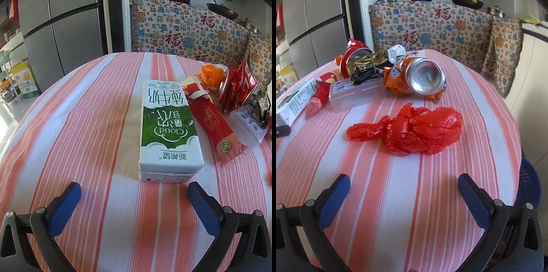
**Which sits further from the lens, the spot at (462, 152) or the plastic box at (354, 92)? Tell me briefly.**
My answer is the plastic box at (354, 92).

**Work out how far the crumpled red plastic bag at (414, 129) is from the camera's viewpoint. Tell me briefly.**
I'd estimate 4.6 inches.

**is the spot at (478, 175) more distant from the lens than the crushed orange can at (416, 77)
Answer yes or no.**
no

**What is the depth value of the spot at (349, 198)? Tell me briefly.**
About 3.9 inches from the camera.

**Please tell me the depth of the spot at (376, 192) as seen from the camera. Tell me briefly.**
Around 4.2 inches.

